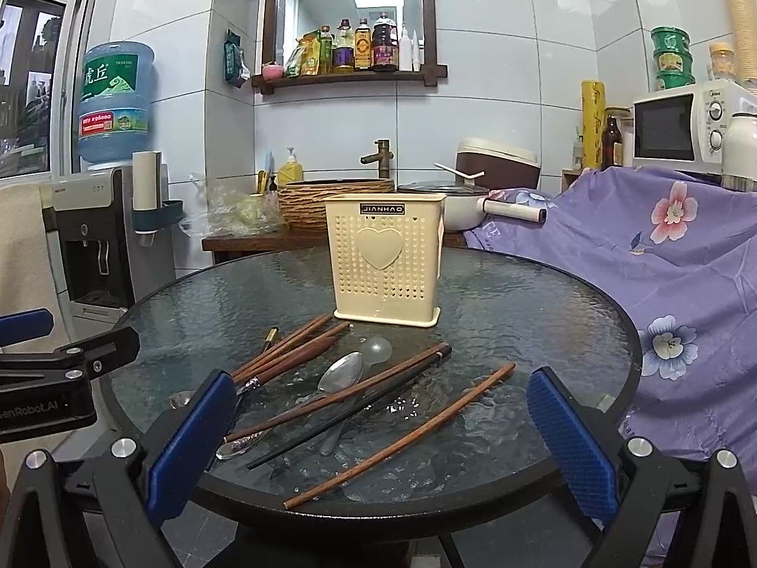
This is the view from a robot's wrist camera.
Prompt: Planning a pinch grasp: is the cream perforated utensil holder narrower than the 8 cm finger gap?
Response: no

Prompt: What depth would a depth sensor at the camera report for the purple flowered cloth in cm? Answer in a sentence.
Response: It's 76.8 cm away.

Prompt: Give an estimate of the distance between the cream perforated utensil holder at (384, 237) and the purple flowered cloth at (637, 232). In cm, please. Answer in a sentence.
Response: The distance is about 75.0 cm.

